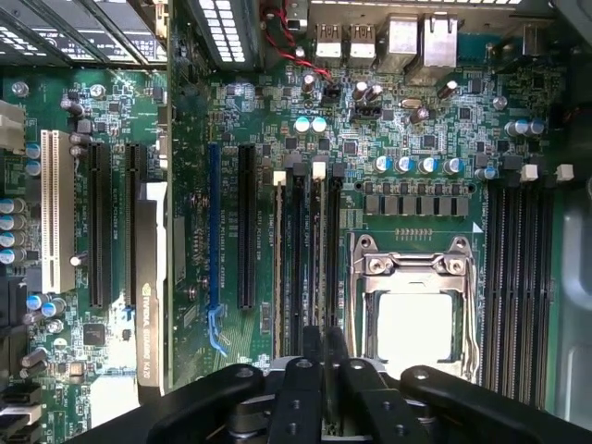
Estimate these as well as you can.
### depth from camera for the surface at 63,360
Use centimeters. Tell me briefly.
Roughly 21cm from the viewpoint.

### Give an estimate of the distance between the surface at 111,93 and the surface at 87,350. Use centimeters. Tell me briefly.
Estimated: 15cm.

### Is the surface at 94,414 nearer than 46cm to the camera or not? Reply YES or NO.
YES

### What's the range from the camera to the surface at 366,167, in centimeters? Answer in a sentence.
I'd estimate 21cm.

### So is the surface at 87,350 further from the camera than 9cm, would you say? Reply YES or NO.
YES

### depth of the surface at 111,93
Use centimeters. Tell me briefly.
Close to 20cm.

